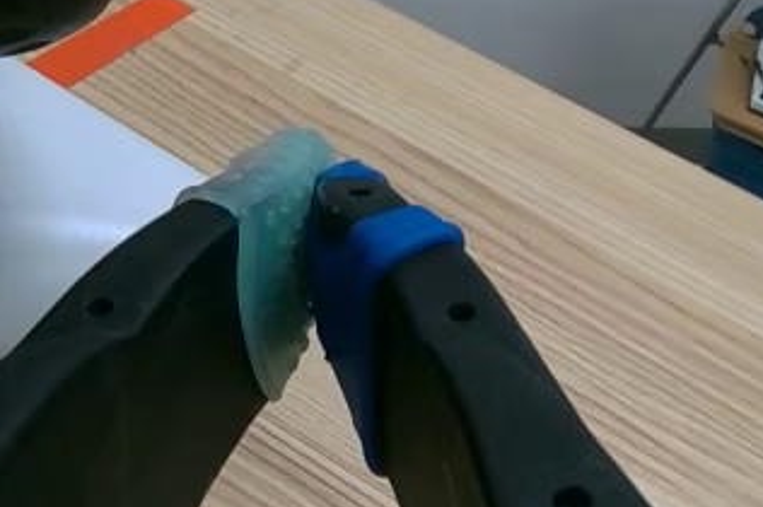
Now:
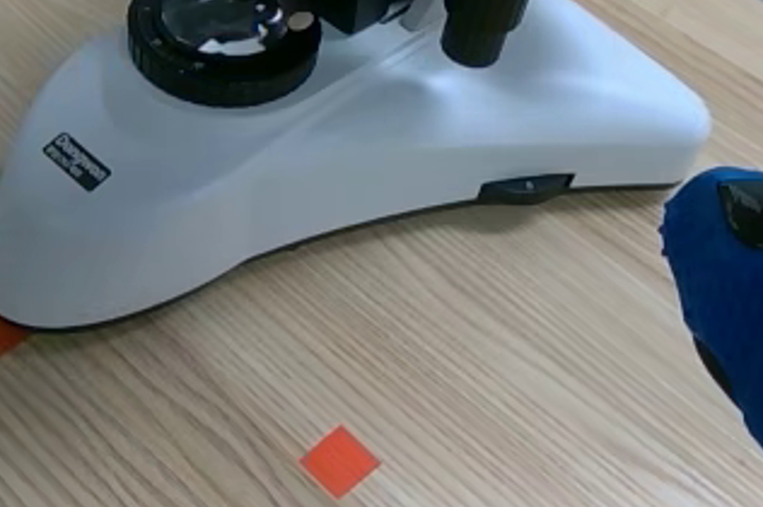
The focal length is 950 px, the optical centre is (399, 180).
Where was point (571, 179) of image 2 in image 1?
hidden
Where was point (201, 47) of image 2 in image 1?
out of view
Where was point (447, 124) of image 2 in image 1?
out of view
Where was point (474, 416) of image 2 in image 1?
out of view
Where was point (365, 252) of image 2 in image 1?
out of view
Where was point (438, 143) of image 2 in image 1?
out of view
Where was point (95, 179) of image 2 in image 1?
out of view
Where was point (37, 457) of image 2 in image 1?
out of view
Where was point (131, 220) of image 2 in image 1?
out of view
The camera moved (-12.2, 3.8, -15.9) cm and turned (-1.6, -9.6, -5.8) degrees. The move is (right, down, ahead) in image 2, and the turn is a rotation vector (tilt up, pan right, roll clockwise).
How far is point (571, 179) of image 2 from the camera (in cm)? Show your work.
Match in image 1: hidden, so can't triangulate
Estimated depth ≈ 39.3 cm
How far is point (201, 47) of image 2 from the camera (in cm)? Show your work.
Match in image 1: out of view, so can't triangulate
Estimated depth ≈ 30.0 cm
